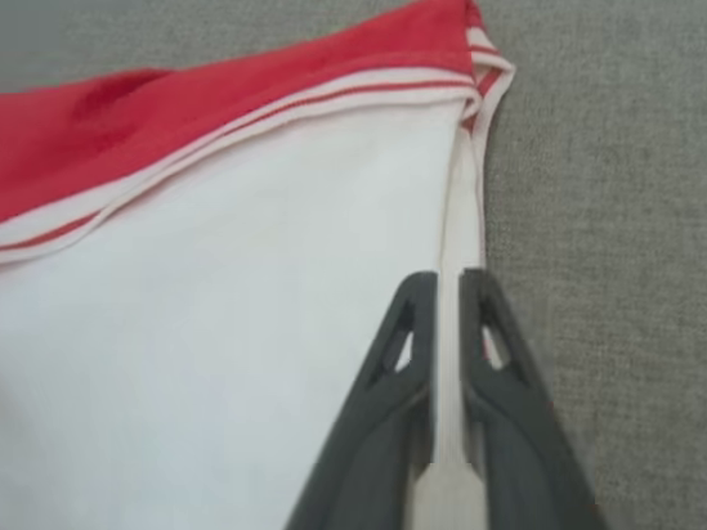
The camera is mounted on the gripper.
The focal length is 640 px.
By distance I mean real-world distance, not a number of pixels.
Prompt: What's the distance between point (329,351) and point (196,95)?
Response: about 0.083 m

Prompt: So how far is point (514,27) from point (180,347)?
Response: about 0.137 m

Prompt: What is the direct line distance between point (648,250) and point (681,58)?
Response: about 0.068 m

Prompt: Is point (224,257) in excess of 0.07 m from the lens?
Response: yes

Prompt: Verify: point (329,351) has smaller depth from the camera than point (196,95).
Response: yes

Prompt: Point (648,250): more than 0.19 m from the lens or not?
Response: no

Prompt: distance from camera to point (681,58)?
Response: about 0.171 m

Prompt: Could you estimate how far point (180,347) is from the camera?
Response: about 0.147 m

